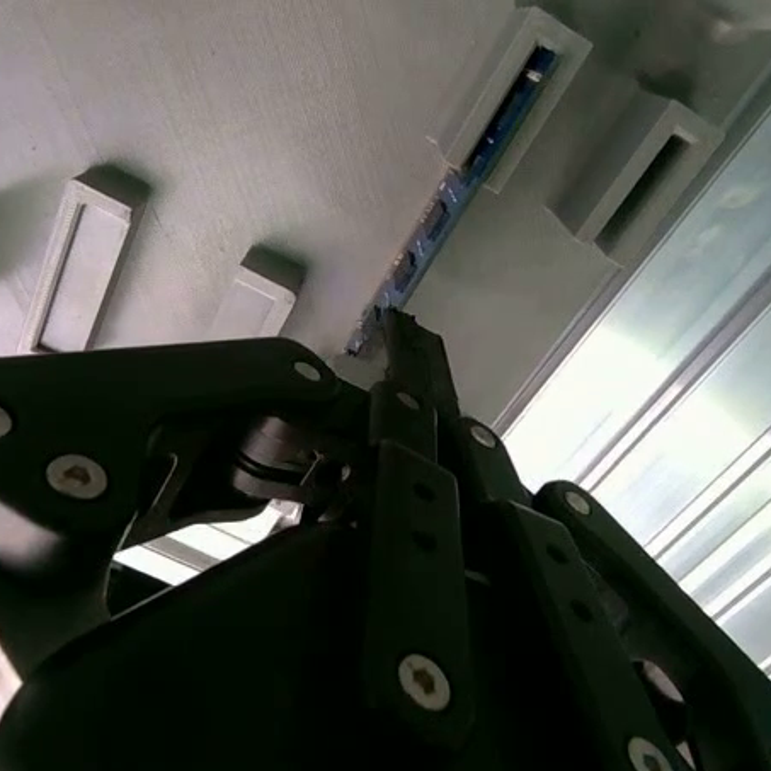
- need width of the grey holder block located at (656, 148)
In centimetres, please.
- That'd be about 2.2 centimetres.
